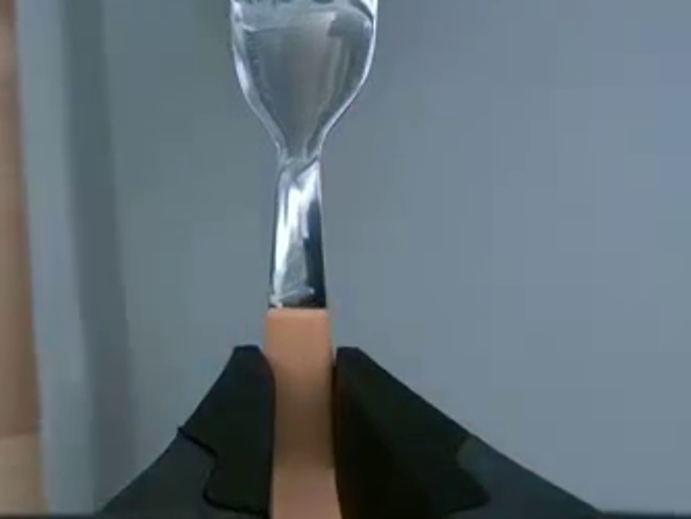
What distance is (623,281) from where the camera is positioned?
24.2 cm

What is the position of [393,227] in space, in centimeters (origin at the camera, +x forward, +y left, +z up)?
(20.4, -1.3, 0.9)

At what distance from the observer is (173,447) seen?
0.071m

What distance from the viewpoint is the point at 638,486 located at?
0.231m

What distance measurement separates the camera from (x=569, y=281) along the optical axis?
23.1 cm

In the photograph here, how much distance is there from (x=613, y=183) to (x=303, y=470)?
18.9 cm

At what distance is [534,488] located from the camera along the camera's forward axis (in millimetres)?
67

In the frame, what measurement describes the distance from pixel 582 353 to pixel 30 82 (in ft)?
0.600

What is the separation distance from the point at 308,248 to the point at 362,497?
0.050 m

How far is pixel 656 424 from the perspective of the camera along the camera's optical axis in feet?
0.781

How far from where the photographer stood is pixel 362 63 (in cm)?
12.0

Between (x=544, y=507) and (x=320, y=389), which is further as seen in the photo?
(x=320, y=389)

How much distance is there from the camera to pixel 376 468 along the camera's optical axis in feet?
0.227

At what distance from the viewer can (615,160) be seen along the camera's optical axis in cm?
25.0

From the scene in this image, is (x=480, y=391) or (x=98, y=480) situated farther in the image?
(x=480, y=391)

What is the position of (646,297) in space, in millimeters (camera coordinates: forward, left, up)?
(246, -100, -13)

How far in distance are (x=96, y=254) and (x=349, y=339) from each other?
0.074 meters

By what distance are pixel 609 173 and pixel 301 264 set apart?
0.168m

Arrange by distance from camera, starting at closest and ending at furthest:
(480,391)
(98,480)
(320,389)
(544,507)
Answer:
1. (544,507)
2. (320,389)
3. (98,480)
4. (480,391)

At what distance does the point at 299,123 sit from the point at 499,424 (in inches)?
5.03

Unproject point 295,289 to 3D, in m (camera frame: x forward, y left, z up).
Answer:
(0.113, 0.009, -0.005)

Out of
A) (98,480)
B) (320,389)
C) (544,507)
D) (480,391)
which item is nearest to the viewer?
(544,507)
